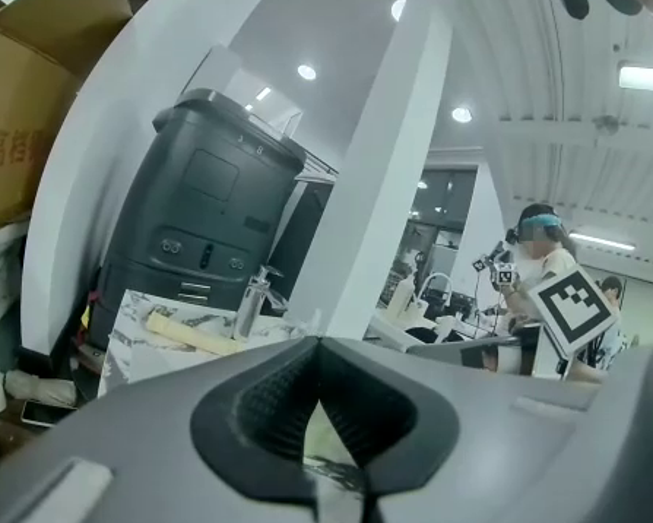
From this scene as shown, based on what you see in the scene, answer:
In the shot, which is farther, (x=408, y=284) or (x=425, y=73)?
(x=408, y=284)

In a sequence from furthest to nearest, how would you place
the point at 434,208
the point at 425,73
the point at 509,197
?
1. the point at 434,208
2. the point at 509,197
3. the point at 425,73

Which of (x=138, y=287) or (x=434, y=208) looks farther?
(x=434, y=208)

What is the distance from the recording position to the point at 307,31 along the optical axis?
8.177 ft

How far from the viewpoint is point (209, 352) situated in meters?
0.35

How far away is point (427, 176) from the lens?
5621 millimetres

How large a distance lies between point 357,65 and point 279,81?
1.70 meters

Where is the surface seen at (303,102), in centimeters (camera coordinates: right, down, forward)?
(-49.8, -355.1, 418.0)

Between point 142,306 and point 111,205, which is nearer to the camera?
point 142,306

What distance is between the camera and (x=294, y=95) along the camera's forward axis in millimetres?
3997

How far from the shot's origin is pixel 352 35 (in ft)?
7.97

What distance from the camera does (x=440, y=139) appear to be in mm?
4434

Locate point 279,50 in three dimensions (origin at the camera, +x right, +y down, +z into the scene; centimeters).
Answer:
(-82.6, -386.1, 292.9)

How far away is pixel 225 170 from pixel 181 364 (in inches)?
21.87

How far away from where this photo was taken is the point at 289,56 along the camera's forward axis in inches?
119.76

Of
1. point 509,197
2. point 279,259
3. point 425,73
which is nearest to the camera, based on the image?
point 425,73

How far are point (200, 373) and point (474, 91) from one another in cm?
239.5

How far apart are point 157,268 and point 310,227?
0.68 m

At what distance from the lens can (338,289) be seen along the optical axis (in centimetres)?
68.5

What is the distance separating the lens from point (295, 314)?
0.80 meters

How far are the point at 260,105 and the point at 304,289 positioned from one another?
515.9cm

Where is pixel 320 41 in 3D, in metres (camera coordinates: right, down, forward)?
(-0.051, -3.692, 2.665)

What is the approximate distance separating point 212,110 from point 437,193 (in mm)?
6037
